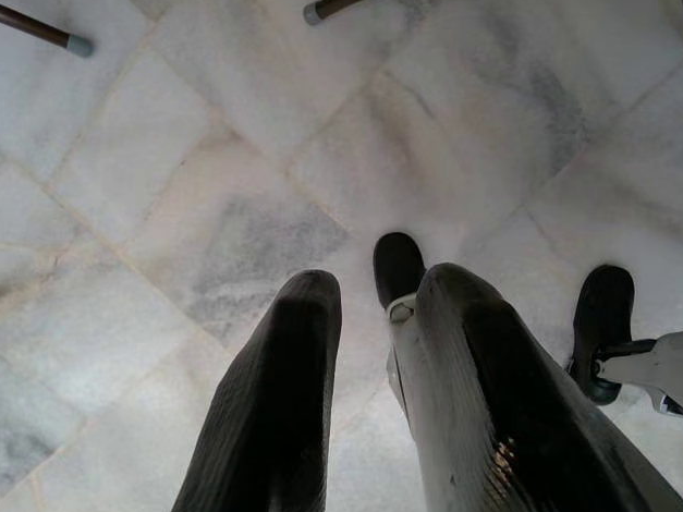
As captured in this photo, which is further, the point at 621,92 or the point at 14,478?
the point at 14,478

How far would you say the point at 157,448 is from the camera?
0.696 meters

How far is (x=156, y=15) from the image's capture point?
0.647 m

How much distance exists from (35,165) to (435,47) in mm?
625

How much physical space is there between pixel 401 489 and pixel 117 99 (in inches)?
28.62

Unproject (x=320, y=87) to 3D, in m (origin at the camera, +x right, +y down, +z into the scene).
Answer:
(-0.030, -0.245, 0.641)

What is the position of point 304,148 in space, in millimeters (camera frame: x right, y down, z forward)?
(-54, -157, 648)

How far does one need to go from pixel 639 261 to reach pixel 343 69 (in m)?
0.513

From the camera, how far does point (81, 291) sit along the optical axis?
2.247 ft

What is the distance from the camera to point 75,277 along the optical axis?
2.244 ft

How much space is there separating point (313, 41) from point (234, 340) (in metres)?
0.456

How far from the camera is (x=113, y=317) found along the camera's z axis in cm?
68.4

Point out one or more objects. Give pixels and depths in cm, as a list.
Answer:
- floor [214,158]: 65.6 cm

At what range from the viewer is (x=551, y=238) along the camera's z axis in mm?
634

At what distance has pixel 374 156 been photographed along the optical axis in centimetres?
64.3

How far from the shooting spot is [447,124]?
63.4 cm
